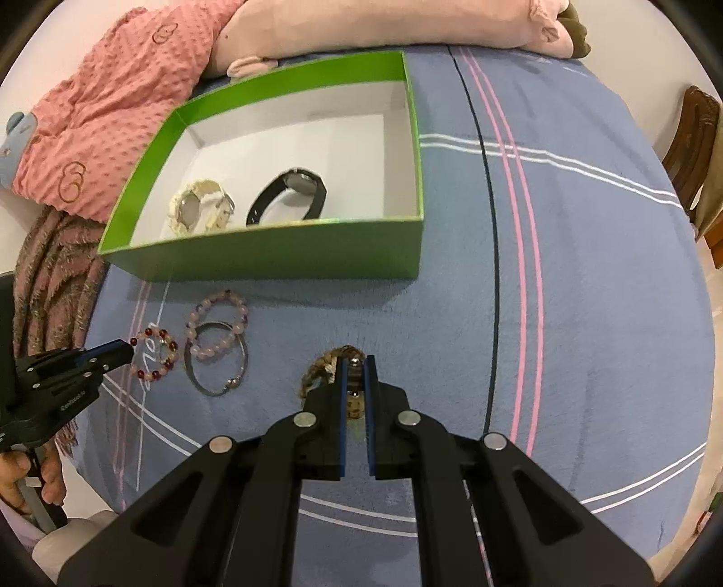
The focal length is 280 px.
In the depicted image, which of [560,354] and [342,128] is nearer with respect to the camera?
[560,354]

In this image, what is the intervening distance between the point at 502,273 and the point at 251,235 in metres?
0.167

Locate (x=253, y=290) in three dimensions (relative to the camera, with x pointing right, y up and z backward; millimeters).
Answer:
(-81, 3, -207)

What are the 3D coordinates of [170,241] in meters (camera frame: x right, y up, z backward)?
(-0.120, 0.034, -0.147)

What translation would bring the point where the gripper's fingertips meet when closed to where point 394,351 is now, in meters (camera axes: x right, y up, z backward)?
(0.023, 0.000, -0.046)

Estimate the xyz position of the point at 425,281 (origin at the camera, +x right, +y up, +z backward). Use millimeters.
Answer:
(47, 9, -187)

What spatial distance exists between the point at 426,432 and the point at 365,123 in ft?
0.916

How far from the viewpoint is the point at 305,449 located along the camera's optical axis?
2.62 inches

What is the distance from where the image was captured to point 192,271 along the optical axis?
198mm

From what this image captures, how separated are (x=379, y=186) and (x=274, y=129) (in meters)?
0.161

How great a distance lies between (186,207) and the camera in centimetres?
21.6

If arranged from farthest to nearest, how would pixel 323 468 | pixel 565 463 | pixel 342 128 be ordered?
pixel 342 128 → pixel 565 463 → pixel 323 468

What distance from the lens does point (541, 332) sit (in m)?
0.161

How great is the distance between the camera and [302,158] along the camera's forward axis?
243 mm

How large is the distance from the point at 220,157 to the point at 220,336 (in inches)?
8.50

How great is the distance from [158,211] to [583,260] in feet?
1.367

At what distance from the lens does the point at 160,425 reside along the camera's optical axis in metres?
0.182

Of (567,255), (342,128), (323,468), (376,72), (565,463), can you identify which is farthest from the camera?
(342,128)

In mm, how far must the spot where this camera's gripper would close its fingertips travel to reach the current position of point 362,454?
71

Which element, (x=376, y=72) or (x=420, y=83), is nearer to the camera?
(x=376, y=72)

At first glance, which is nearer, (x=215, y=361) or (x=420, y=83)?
(x=215, y=361)

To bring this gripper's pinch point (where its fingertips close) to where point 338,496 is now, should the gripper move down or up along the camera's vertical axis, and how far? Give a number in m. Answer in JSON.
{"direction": "down", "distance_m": 0.097}

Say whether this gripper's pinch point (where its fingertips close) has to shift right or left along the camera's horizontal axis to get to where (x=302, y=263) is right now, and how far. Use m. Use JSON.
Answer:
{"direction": "left", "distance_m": 0.036}

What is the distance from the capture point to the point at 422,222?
0.122 m

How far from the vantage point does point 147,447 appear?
0.176 metres

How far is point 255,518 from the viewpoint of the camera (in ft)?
0.128

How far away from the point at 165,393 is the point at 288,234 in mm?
186
